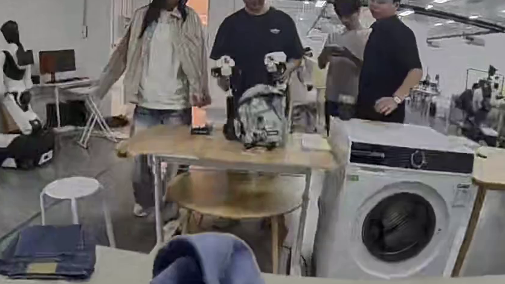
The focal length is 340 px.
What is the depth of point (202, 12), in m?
5.918
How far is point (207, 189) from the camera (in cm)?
187.0
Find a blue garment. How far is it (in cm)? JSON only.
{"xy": [44, 251], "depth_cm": 85.9}
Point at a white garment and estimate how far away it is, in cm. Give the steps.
Pixel: (165, 86)
Edge pixels: (164, 19), (164, 109)
Span in pixels = 109 - 19 = 90 px
Physical span ≈ 51.3 cm
Distance = focal length × physical span / span in pixels = 340 × 51.3 / 90 = 193.8 cm
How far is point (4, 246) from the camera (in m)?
2.011
